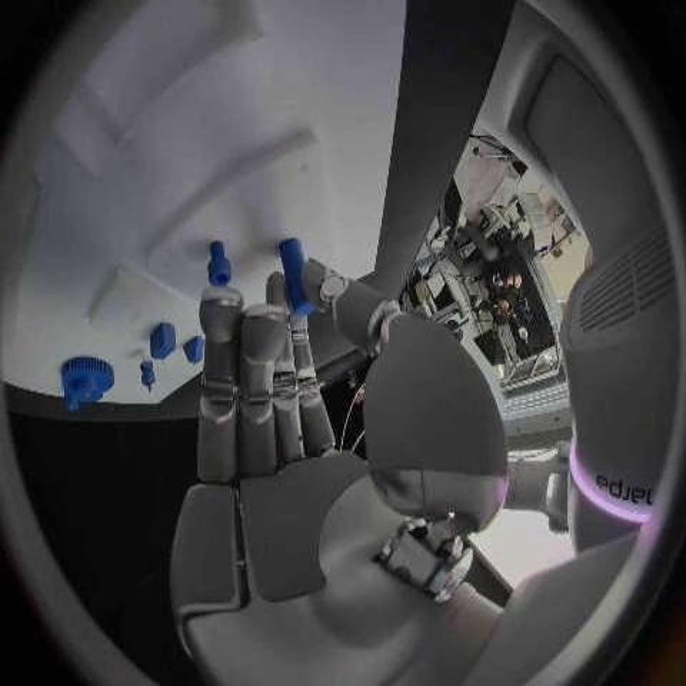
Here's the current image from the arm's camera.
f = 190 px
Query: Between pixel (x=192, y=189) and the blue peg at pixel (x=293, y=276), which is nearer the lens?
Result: Pixel (x=192, y=189), by the look of it.
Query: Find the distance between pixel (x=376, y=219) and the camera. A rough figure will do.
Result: 17 centimeters.
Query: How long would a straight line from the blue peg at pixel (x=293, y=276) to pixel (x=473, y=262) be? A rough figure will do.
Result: I get 289 centimeters.
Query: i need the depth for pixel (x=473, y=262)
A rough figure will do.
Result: It's roughly 215 centimeters from the lens.
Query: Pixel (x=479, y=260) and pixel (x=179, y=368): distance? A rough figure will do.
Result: Roughly 302 centimeters in a straight line.
